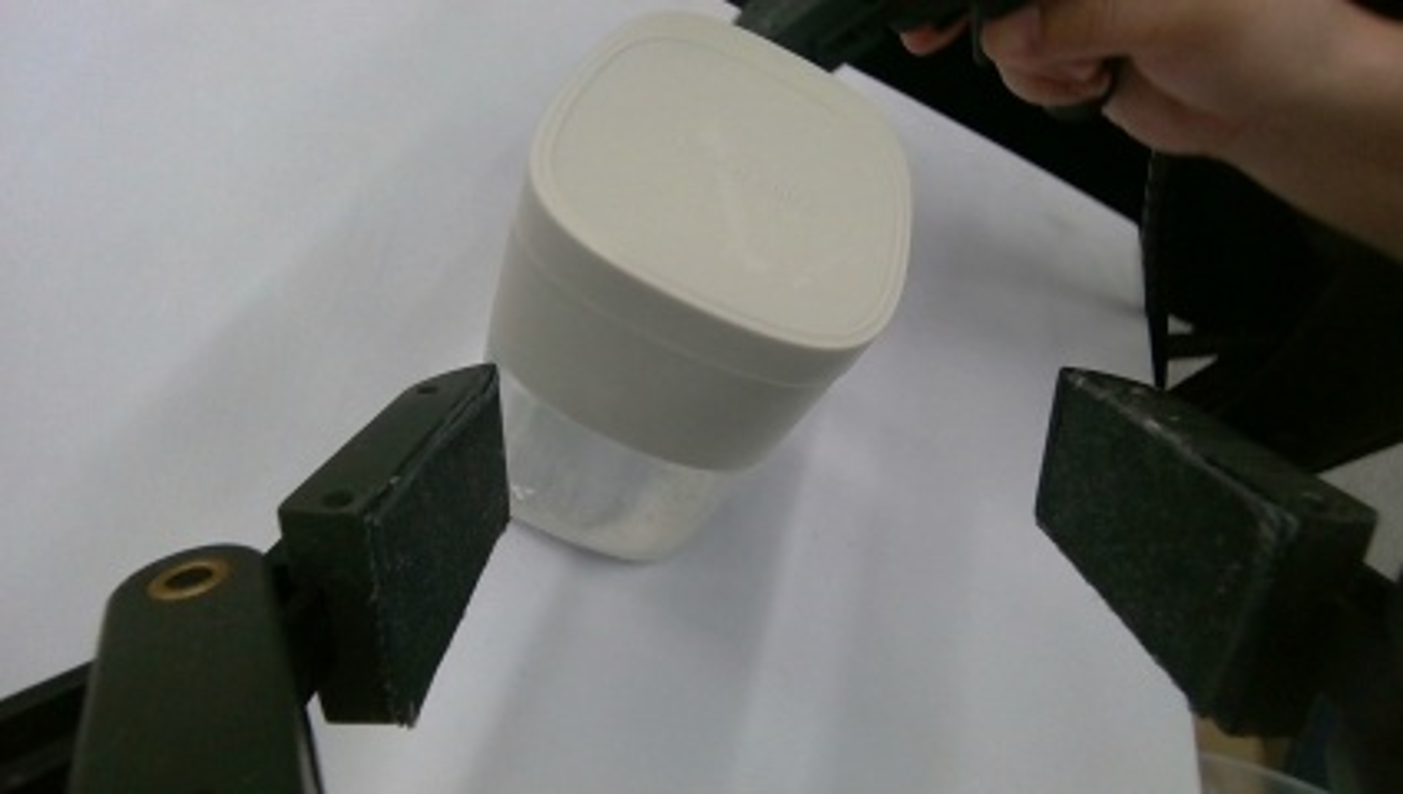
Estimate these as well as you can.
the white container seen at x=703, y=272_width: 6.6 cm
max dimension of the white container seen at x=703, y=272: 13.7 cm
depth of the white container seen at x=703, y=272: 12.6 cm
